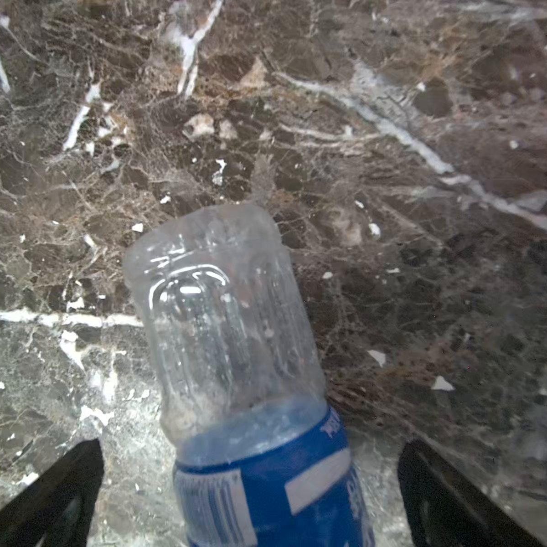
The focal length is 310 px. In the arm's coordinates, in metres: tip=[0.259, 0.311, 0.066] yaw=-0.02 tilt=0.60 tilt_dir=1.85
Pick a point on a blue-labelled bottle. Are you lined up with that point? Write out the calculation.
Blue-labelled bottle: at (265, 481)
Spot straight below the gripper: (244, 459)
Offset right in the image: about 0.007 m
Offset up in the image: about -0.003 m
Image right, in the arm's axes = (cos(yaw), sin(yaw)) = (cos(-0.02), sin(-0.02)) = (1.000, -0.020)
Image up, in the arm's axes = (-sin(yaw), cos(yaw)) = (0.020, 1.000)
Move = offset right * image right + offset up * image up = 0.007 * (1.000, -0.020) + (-0.003) * (0.020, 1.000) = (0.007, -0.003) m
Goal = tip + move = (0.259, 0.311) + (0.007, -0.003) = (0.266, 0.308) m
Distance to move = sqrt(0.007^2 + (-0.003)^2) = 0.008 m
Lined up (within 0.02 m)? 0.008 < 0.02, so yes
